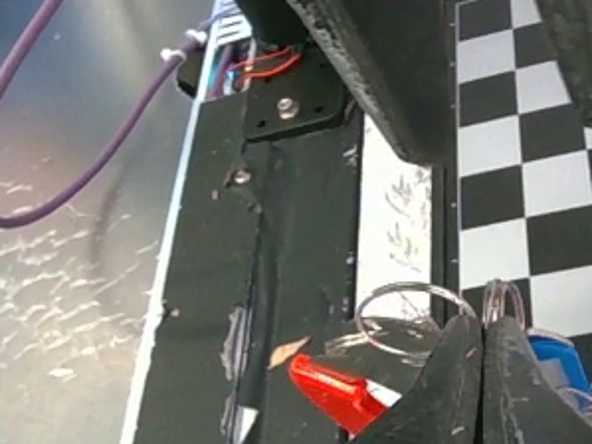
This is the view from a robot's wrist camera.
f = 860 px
Find the depth of the spot at 311,191.
[a] 1095 millimeters
[b] 530 millimeters
[b] 530 millimeters

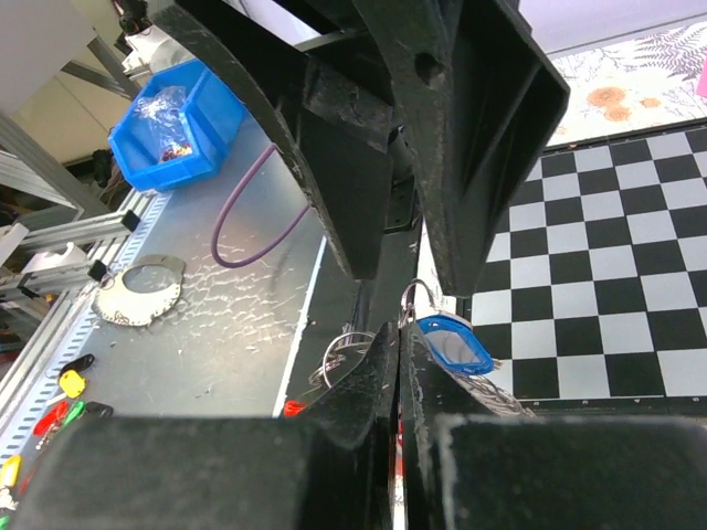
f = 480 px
Find the depth of the spot at 647,336.
[a] 764 millimeters
[b] 344 millimeters
[c] 513 millimeters
[b] 344 millimeters

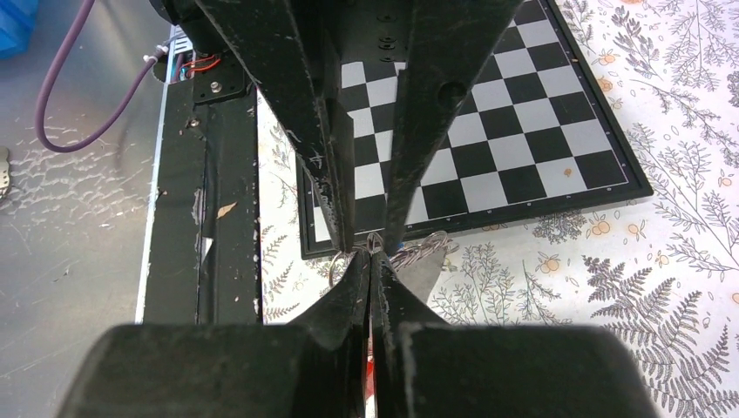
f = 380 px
Find the depth of the spot at 77,301.
[a] 235 millimeters
[b] 391 millimeters
[b] 391 millimeters

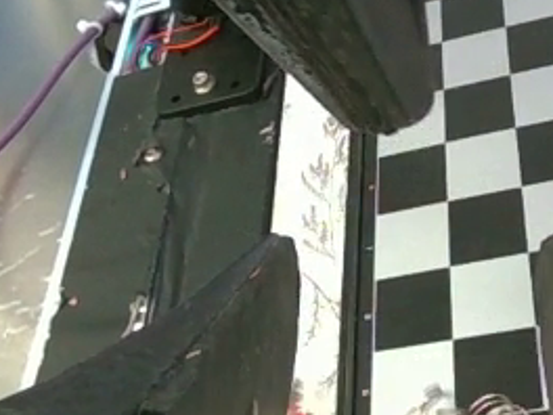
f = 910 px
Find the depth of the spot at 365,357.
[a] 394 millimeters
[b] 810 millimeters
[c] 1665 millimeters
[a] 394 millimeters

